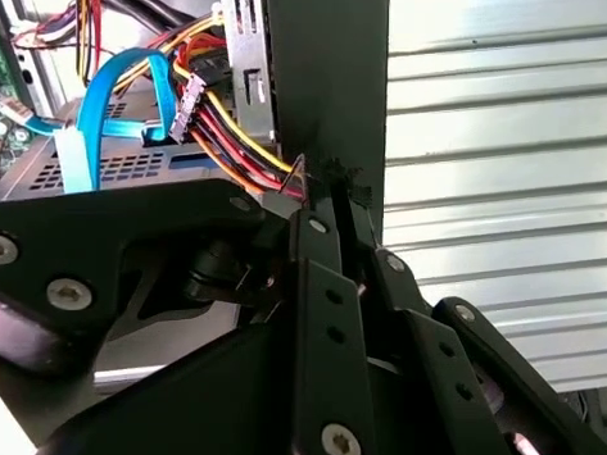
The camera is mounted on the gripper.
> Say which is nearer to the lens: the spot at (511, 62) or the spot at (344, 222). Answer in JSON.
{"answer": "spot at (344, 222)"}
> What's the range from the camera to the spot at (155, 228)? Answer in millimetres. No need to be exact. Answer in JSON.
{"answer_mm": 94}
> Depth ordering question: the spot at (572, 180) in front of the spot at (109, 328) relative to the camera? Answer in JSON.
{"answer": false}
> is the camera less than 100 mm away from the spot at (352, 33)
Answer in JSON.
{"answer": false}
